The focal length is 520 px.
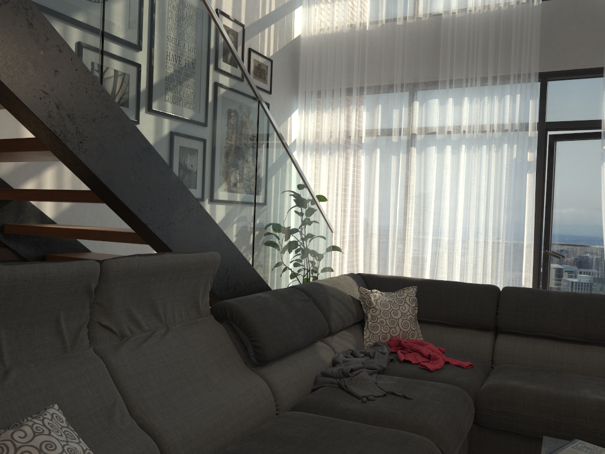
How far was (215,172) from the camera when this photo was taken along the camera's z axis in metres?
2.48

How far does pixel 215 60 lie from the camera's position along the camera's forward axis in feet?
8.02

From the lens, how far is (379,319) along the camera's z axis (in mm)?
3070

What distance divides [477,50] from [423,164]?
1.13 meters

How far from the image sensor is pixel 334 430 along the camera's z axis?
1.82m

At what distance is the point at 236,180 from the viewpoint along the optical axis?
2643 millimetres

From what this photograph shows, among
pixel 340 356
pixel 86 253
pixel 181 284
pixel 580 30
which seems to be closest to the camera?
pixel 181 284

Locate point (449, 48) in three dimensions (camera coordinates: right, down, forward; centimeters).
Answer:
(135, -163, 480)

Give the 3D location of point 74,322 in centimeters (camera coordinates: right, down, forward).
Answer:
(-71, 30, 163)

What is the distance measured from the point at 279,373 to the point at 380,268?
307 cm

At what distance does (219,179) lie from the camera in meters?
2.51

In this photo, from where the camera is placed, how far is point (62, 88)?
1.68 m

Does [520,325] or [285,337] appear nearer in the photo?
[285,337]

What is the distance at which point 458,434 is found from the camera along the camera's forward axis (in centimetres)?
200

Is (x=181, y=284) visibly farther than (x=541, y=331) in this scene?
No

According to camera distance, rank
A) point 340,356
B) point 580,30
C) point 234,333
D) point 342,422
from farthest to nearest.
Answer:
point 580,30 > point 340,356 > point 234,333 > point 342,422

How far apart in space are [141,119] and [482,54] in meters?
3.62

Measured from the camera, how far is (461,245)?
4.75 m

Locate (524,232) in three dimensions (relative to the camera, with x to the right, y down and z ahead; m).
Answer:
(1.96, 0.05, 4.62)

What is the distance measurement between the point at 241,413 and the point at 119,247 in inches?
77.0

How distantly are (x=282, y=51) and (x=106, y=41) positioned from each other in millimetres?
3633

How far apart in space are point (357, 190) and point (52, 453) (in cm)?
434
